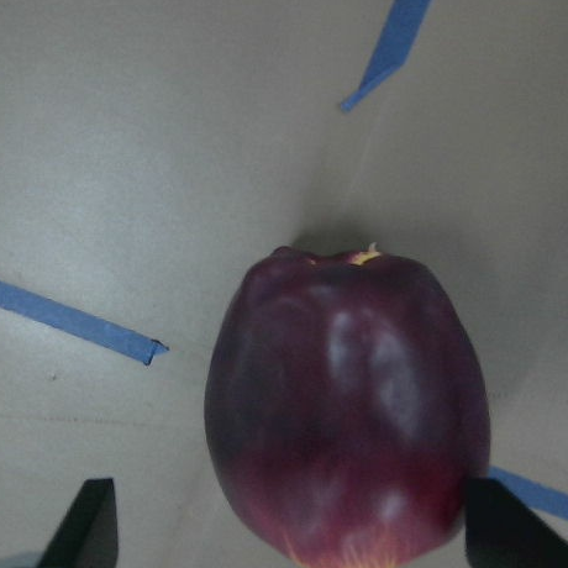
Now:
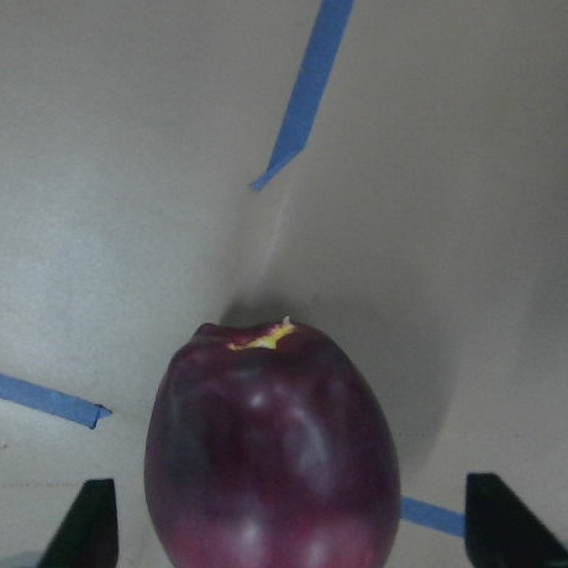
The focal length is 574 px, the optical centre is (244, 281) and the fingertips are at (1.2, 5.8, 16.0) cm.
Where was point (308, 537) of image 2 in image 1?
[387, 479]
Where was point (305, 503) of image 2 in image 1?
[388, 438]
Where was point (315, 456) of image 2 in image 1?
[404, 384]
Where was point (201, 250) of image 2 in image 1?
[279, 176]
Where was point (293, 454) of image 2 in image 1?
[378, 379]
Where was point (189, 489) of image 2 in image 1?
[255, 416]
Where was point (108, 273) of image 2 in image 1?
[174, 198]
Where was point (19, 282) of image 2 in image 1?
[77, 202]
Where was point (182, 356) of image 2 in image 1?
[257, 270]
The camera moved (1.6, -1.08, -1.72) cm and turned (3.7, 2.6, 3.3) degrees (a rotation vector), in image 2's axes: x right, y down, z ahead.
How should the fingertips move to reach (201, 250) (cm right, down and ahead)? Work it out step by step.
In image 1: (279, 176)
Lens distortion: small
Without the rotation = (279, 176) rotated by (-3.7, -2.6, -3.3) degrees = (248, 213)
Shift in x = 248 - 201 = 47 px
Pixels from centre = 248 - 244 = 4 px
Depth = (focal length * move right - pixels from centre * move ahead) / shift = (574 * 1.6 - 4 * (-1.72)) / 47 = (918.4 - (-6.88)) / 47 = 925.28 / 47 = 19.7 cm
Right of the camera = (x - centre x) * depth / focal length = (201 - 244) * 19.7 / 574 = -1.5 cm
Down from the camera = (y - centre y) * depth / focal length = (250 - 281) * 19.7 / 574 = -1.1 cm
Offset = (right, down, depth) - fingertips = (-1.5, -1.1, 19.7) - (1.2, 5.8, 16.0) = (-2.7, -6.9, 3.7) cm
Between the fingers? no
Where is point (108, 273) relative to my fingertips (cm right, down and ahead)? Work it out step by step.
In image 1: (174, 198)
Lens distortion: small
Without the rotation = (174, 198) rotated by (-3.7, -2.6, -3.3) degrees = (144, 240)
Shift in x = 144 - 108 = 36 px
Pixels from centre = 144 - 244 = -100 px
Depth = (focal length * move right - pixels from centre * move ahead) / shift = (574 * 1.6 - (-100) * (-1.72)) / 36 = (918.4 - 172) / 36 = 746.4 / 36 = 20.7 cm
Right of the camera = (x - centre x) * depth / focal length = (108 - 244) * 20.7 / 574 = -4.9 cm
Down from the camera = (y - centre y) * depth / focal length = (273 - 281) * 20.7 / 574 = -0.3 cm
Offset = (right, down, depth) - fingertips = (-4.9, -0.3, 20.7) - (1.2, 5.8, 16.0) = (-6.1, -6.1, 4.7) cm
Between the fingers? no
